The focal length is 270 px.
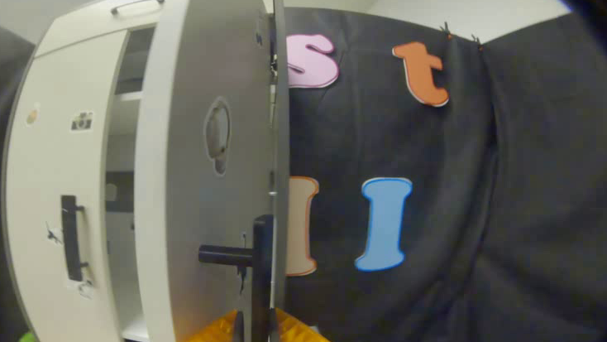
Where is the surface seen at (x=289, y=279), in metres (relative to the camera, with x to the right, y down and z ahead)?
(-0.029, 0.342, 0.683)

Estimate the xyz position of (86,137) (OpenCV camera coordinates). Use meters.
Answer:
(-0.296, -0.065, 0.276)

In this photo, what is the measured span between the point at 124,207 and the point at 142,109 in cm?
59.8

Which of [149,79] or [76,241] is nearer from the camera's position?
[149,79]

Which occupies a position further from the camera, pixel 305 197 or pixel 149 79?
pixel 305 197

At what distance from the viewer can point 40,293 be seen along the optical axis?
0.22 metres

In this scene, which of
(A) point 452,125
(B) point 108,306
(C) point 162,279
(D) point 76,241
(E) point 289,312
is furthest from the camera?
(A) point 452,125

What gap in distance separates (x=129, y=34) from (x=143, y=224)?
420mm

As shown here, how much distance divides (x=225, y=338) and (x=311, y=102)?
2.265ft

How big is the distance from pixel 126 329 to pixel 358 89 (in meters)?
0.83

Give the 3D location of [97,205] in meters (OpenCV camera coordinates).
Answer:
(-0.269, 0.045, 0.268)

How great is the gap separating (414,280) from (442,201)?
0.29 m

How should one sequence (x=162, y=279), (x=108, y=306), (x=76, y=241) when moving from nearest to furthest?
(x=162, y=279) < (x=76, y=241) < (x=108, y=306)

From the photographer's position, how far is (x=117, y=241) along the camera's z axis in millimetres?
535

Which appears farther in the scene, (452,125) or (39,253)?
(452,125)

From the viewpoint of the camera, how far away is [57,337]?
216 mm

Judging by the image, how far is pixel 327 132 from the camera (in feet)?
2.34

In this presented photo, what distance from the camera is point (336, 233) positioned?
2.299 ft

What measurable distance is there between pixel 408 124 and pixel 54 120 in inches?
33.32

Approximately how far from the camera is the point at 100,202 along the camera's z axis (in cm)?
27.1

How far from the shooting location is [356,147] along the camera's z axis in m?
0.72

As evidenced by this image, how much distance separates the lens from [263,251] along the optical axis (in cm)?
11.0

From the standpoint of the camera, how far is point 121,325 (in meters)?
0.26
